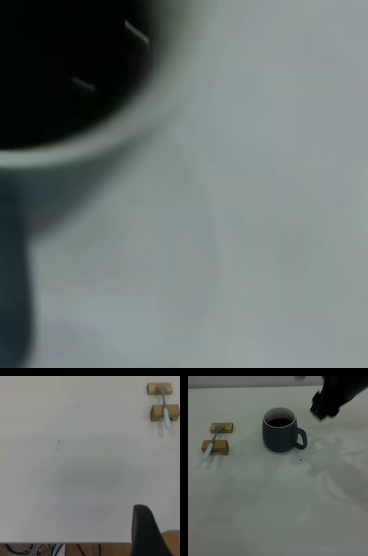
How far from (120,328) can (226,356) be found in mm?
30

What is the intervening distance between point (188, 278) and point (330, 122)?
2.48 inches

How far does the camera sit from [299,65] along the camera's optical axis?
0.304 meters

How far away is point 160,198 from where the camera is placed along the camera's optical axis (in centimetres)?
28.0

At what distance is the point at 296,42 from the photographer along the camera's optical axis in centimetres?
30.5

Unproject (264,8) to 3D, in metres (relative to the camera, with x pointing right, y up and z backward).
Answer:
(0.022, 0.049, -0.302)

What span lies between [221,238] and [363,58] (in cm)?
7.1

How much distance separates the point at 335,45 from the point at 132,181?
0.247 ft

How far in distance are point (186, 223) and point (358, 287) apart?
0.053 m

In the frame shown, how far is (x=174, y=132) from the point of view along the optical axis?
28.4cm

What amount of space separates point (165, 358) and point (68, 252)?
1.47 inches

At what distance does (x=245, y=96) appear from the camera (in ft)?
0.968

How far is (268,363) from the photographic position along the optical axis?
286 mm

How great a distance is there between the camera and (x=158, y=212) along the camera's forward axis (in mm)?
279

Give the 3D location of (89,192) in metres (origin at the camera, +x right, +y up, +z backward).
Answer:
(-0.024, -0.002, -0.271)

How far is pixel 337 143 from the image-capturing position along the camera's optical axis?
305mm

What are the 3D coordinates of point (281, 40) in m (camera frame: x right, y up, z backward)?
(0.027, 0.040, -0.303)

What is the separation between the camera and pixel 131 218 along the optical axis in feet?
0.904
